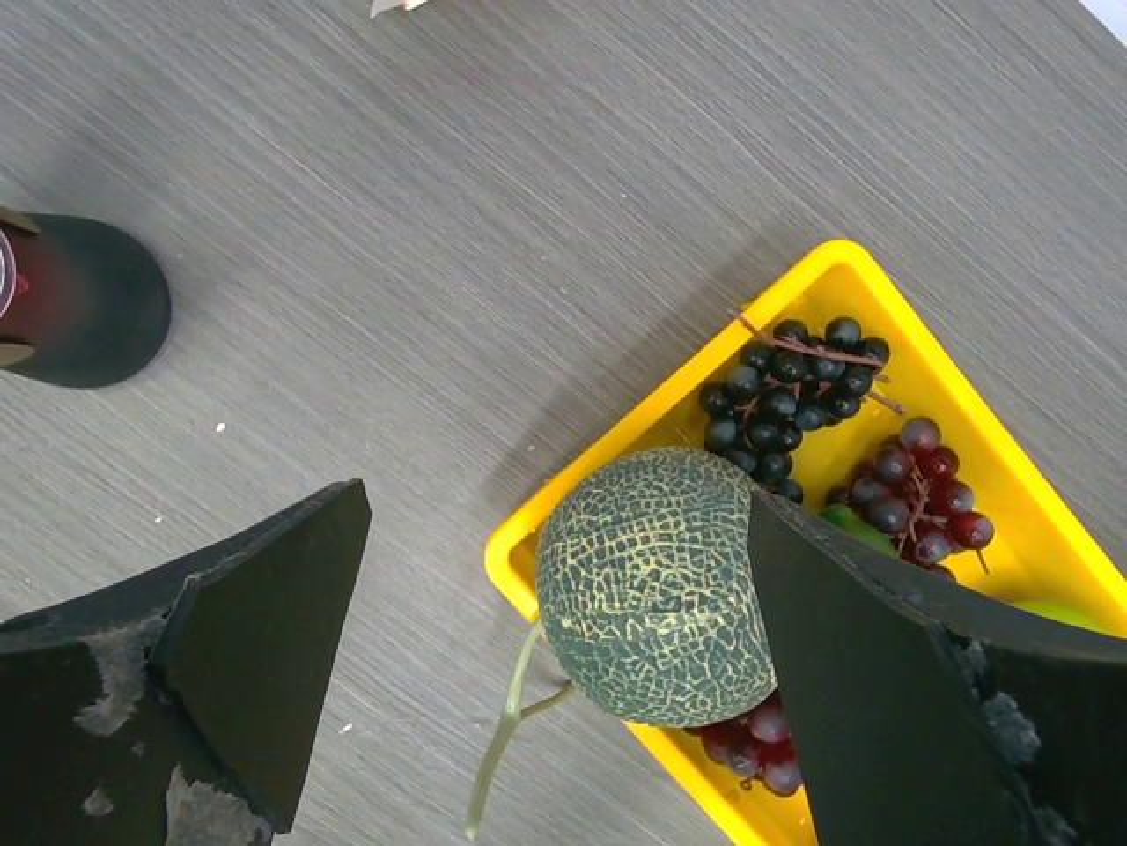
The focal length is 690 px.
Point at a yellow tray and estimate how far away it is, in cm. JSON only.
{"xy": [1043, 556], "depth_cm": 38.7}
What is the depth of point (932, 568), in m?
0.362
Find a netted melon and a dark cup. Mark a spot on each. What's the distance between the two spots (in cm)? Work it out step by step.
Netted melon: at (652, 621), depth ≈ 25.4 cm
Dark cup: at (83, 291), depth ≈ 30.5 cm
Difference across the image ≈ 28.0 cm
Depth difference = 30.5 − 25.4 = 5.1 cm
Total distance = √(difference across the image² + depth difference²) = √(28.0² + 5.1²) = 28.5 cm
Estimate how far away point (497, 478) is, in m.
0.396
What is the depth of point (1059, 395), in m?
0.421
